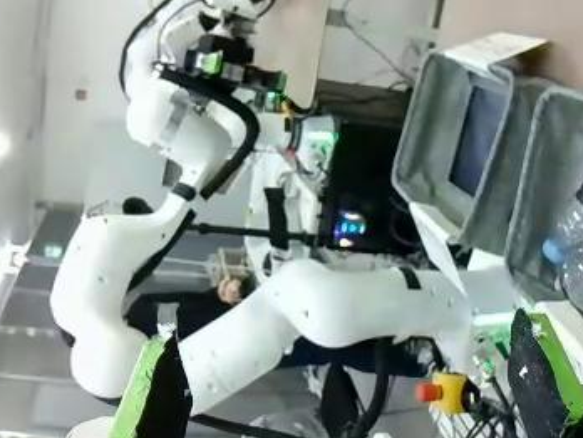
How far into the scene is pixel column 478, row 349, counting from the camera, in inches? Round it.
36 inches or so.

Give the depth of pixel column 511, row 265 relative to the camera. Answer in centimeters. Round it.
Pixel column 511, row 265 sits about 62 centimeters away.

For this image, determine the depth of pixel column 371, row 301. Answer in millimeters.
Depth: 841 millimeters.

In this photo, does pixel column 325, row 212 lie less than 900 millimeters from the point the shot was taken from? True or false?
False

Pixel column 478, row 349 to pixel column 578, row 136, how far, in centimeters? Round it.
They're about 44 centimeters apart.

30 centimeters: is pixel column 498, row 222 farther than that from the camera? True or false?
True

